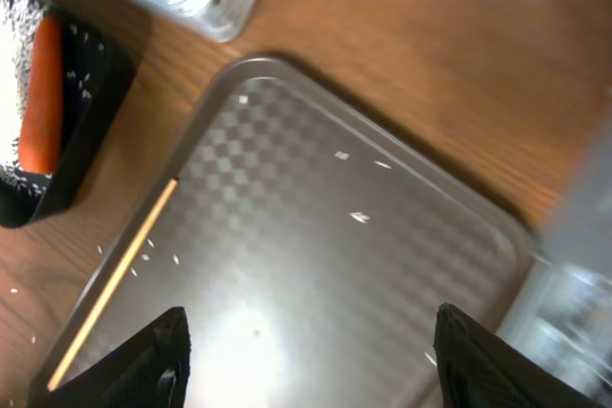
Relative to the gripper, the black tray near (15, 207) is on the left.
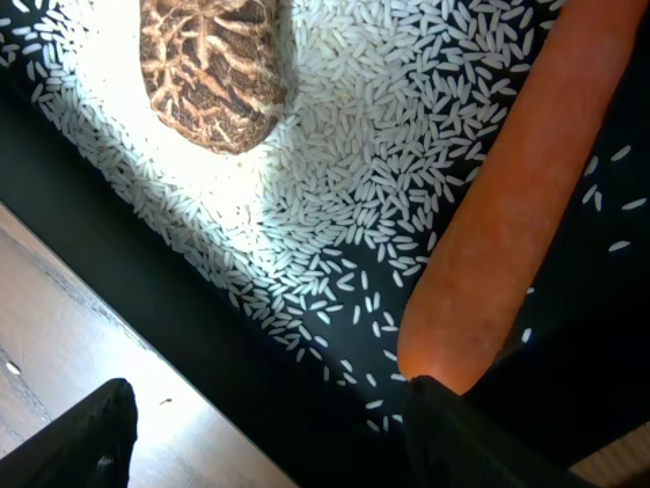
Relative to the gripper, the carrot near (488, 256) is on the right.
